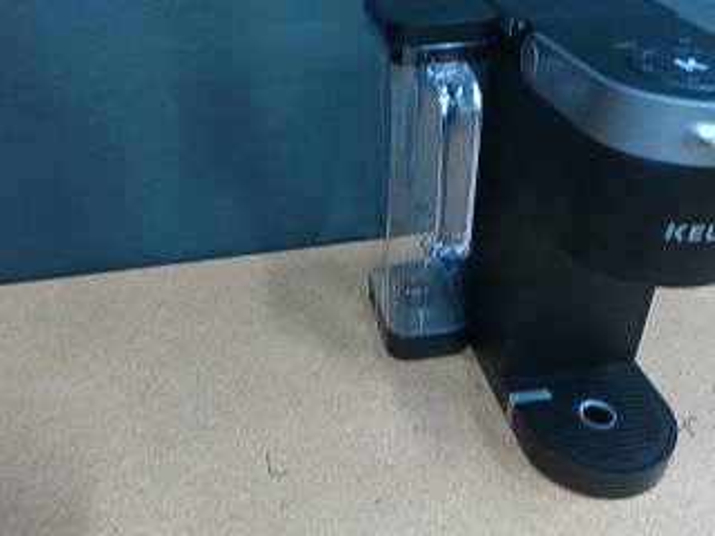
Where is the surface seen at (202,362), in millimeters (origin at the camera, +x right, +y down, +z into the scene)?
(-152, 87, 625)

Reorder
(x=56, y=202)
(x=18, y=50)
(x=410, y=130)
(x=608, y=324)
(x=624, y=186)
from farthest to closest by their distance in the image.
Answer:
(x=56, y=202) > (x=18, y=50) > (x=608, y=324) > (x=410, y=130) > (x=624, y=186)

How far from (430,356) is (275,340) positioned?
147mm

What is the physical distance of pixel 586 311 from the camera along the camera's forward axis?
1.764ft

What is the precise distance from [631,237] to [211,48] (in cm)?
44.8

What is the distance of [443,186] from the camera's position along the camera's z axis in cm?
47.9

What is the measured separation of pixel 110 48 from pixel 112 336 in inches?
10.61

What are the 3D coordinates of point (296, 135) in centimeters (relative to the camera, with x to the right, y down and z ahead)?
(-7.7, -14.0, 72.2)

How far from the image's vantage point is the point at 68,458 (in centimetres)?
53.7

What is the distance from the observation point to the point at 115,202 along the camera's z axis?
0.715 meters

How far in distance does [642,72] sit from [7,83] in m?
0.550

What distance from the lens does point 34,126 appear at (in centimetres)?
65.9

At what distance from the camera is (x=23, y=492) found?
20.16 inches

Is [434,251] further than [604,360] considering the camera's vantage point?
No

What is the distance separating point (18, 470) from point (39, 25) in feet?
1.256

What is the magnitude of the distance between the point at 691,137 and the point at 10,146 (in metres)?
0.600

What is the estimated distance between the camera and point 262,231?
2.529 feet

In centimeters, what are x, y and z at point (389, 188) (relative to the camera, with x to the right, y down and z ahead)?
(1.6, -6.1, 52.5)

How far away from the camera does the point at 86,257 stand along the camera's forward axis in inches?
29.11

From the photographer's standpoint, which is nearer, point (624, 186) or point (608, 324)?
point (624, 186)

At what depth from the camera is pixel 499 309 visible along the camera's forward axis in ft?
1.807

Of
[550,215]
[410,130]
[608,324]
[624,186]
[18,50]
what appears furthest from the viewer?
[18,50]

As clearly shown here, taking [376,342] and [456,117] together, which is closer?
[456,117]
